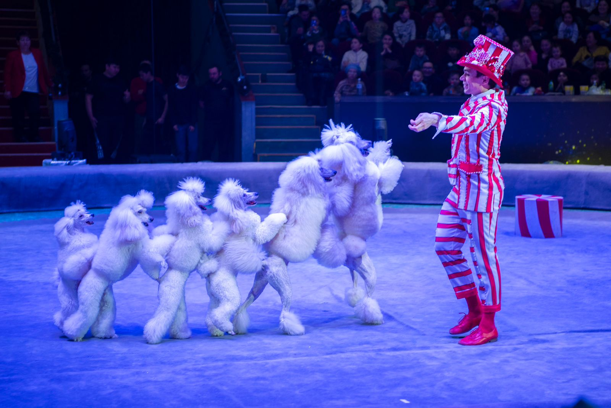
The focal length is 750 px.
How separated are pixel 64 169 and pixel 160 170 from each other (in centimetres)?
127

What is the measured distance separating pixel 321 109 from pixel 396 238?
6704 mm

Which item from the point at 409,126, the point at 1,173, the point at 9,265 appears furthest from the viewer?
the point at 1,173

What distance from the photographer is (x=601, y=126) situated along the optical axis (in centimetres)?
1280

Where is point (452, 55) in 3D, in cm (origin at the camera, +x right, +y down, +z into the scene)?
(273, -275, 1398)

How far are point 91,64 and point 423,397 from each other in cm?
1440

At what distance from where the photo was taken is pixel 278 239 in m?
4.84

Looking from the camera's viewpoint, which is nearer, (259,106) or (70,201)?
(70,201)

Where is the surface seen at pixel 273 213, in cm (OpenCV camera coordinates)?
(-21, 6, 491)

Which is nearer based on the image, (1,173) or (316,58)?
(1,173)

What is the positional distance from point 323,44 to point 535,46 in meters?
4.23

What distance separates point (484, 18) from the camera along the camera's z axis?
14516 mm

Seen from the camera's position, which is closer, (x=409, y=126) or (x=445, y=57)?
(x=409, y=126)

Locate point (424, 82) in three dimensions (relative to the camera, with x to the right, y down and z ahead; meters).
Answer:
(2.14, -2.18, 13.52)

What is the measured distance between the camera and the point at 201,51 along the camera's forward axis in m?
16.1

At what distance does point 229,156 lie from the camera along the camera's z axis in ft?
46.8

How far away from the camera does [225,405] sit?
352 centimetres

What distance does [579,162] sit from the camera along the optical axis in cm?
1291

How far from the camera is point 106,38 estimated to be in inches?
650

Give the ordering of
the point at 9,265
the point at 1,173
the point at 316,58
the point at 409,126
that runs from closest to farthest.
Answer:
1. the point at 409,126
2. the point at 9,265
3. the point at 1,173
4. the point at 316,58

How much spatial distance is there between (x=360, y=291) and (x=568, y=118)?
8.69 metres

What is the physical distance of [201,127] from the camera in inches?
643

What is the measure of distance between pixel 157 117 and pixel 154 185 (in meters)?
3.69
